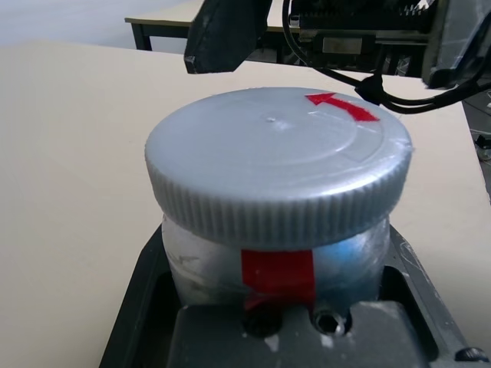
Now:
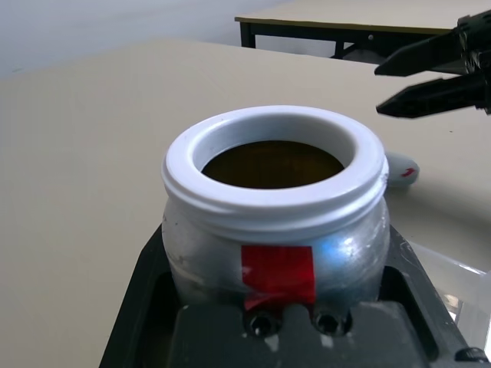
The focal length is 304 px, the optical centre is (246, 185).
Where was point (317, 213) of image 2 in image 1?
moved
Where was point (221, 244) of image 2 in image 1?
on the gripper
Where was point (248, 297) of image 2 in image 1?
on the gripper
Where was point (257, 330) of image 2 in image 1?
on the gripper
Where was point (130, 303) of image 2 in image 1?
on the gripper
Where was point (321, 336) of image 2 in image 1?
on the gripper
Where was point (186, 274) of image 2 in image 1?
on the gripper
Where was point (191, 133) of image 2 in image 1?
moved
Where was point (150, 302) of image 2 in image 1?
on the gripper
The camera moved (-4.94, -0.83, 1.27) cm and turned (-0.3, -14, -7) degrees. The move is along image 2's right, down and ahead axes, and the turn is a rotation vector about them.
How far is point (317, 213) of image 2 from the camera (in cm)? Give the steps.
Same point in image 1: it moved, so can't triangulate
Estimated depth ≈ 6.2 cm
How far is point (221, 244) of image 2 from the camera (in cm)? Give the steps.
Same point in image 1: it moves with the camera, so can't triangulate
Estimated depth ≈ 6.7 cm
